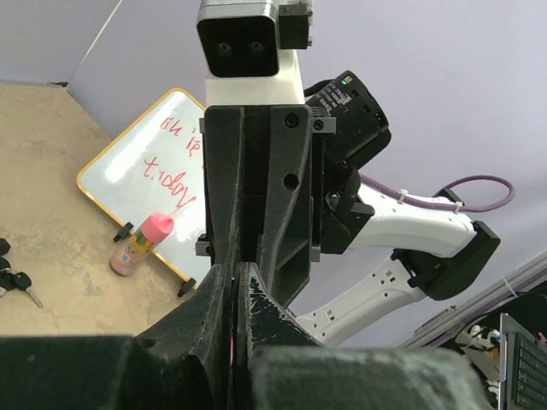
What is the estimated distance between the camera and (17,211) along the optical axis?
0.527m

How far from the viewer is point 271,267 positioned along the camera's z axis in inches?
6.51

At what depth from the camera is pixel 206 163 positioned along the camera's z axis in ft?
0.632

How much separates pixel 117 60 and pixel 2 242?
57.9 centimetres

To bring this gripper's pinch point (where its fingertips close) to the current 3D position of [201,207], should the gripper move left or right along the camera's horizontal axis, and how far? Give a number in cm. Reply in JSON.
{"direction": "left", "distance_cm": 12.4}

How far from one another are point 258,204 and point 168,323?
5.09 inches

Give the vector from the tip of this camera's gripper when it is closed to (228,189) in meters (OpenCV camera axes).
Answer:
(-0.008, -0.034, 0.039)

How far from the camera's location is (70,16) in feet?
2.474

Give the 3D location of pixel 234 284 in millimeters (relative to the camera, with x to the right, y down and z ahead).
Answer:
(-12, 25, 115)

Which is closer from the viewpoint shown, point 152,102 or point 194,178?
point 194,178

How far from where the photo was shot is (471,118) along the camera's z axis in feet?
2.382

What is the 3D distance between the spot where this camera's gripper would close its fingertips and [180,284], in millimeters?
580

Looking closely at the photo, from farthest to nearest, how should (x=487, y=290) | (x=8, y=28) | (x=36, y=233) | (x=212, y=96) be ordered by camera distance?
(x=487, y=290) → (x=8, y=28) → (x=36, y=233) → (x=212, y=96)

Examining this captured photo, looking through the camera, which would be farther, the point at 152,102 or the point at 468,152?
the point at 152,102

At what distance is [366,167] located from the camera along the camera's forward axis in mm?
792

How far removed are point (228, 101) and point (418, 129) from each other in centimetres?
62.7

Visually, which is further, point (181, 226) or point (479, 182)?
point (479, 182)

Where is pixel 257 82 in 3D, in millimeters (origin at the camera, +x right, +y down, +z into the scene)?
(-10, -72, 217)

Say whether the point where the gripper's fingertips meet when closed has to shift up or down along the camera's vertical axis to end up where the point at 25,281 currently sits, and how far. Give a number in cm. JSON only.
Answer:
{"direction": "down", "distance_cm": 7.2}

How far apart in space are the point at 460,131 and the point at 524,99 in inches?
4.63

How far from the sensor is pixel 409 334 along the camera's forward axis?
2.747ft

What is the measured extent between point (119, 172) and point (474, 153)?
684 mm

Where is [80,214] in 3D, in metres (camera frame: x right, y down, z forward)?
(-0.336, 0.017, 0.620)

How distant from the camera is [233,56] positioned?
0.207m

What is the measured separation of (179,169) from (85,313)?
307 millimetres

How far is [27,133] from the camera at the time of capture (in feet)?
2.155

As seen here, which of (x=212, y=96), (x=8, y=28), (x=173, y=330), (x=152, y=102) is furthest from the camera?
(x=152, y=102)
